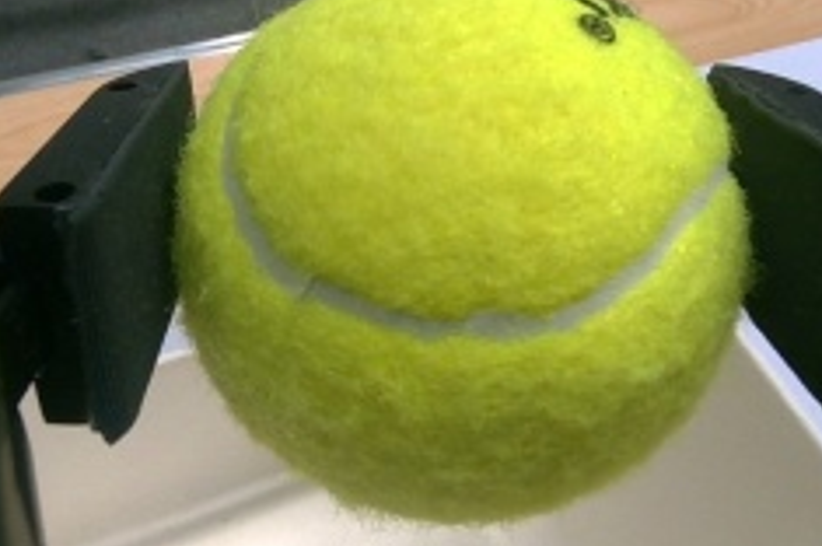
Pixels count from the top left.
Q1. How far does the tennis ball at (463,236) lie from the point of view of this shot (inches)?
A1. 2.3 in

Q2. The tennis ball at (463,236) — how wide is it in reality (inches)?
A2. 2.2 in

